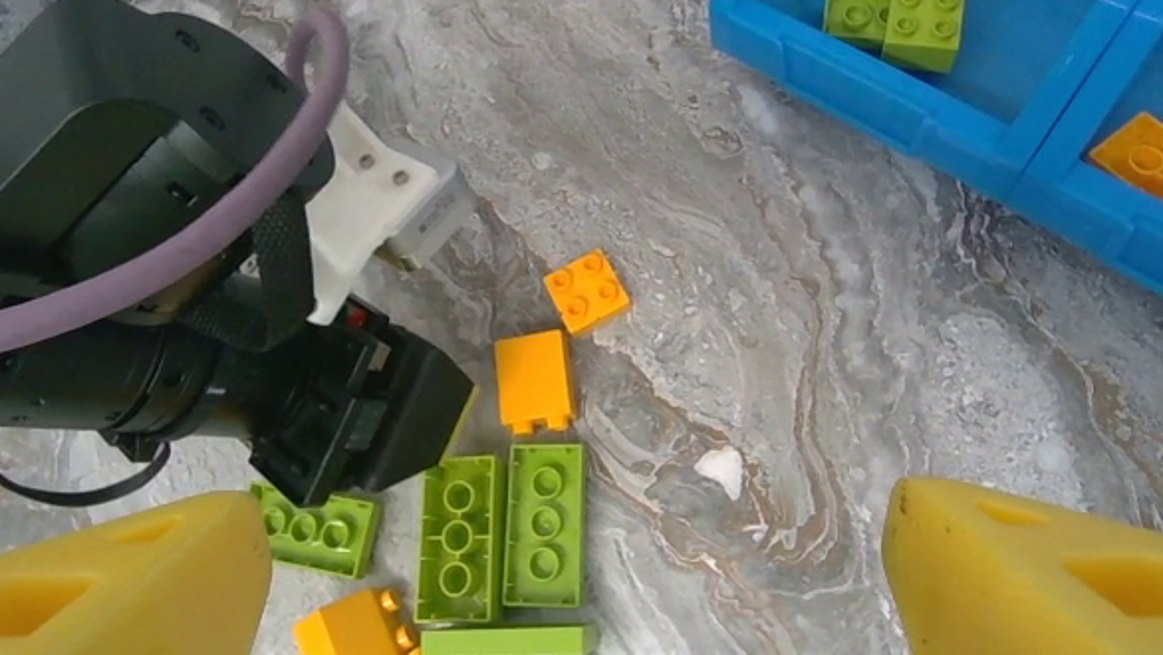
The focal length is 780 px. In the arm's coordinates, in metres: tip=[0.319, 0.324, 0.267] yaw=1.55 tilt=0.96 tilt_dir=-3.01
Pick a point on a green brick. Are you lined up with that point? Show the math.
Green brick: pixel (548, 473)
Going straight down, the gripper lands at: (709, 608)
Offset right in the picture ≈ -0.062 m
Offset up in the picture ≈ 0.053 m
Picture right, in the arm's axes = (cos(yaw), sin(yaw)) = (cos(1.55), sin(1.55)) = (0.021, 1.000)
Picture up, in the arm's axes = (-sin(yaw), cos(yaw)) = (-1.000, 0.021)
Move = offset right × picture right + offset up × picture up = -0.062 × (0.021, 1.000) + 0.053 × (-1.000, 0.021) = (-0.054, -0.061) m
New position = tip + move = (0.319, 0.324) + (-0.054, -0.061) = (0.265, 0.263) m
Length of the move = √((-0.054)² + (-0.061)²) = 0.081 m
Lined up (within 0.02 m)? 0.081 ≥ 0.02, so no
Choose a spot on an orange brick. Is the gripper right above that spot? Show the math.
Orange brick: pixel (588, 294)
Going straight down, the gripper lands at: (709, 608)
Offset right in the picture ≈ -0.043 m
Offset up in the picture ≈ 0.132 m
Picture right, in the arm's axes = (cos(yaw), sin(yaw)) = (cos(1.55), sin(1.55)) = (0.021, 1.000)
Picture up, in the arm's axes = (-sin(yaw), cos(yaw)) = (-1.000, 0.021)
Move = offset right × picture right + offset up × picture up = -0.043 × (0.021, 1.000) + 0.132 × (-1.000, 0.021) = (-0.133, -0.040) m
New position = tip + move = (0.319, 0.324) + (-0.133, -0.040) = (0.186, 0.284) m
Length of the move = √((-0.133)² + (-0.040)²) = 0.139 m
Lined up (within 0.02 m)? 0.139 ≥ 0.02, so no
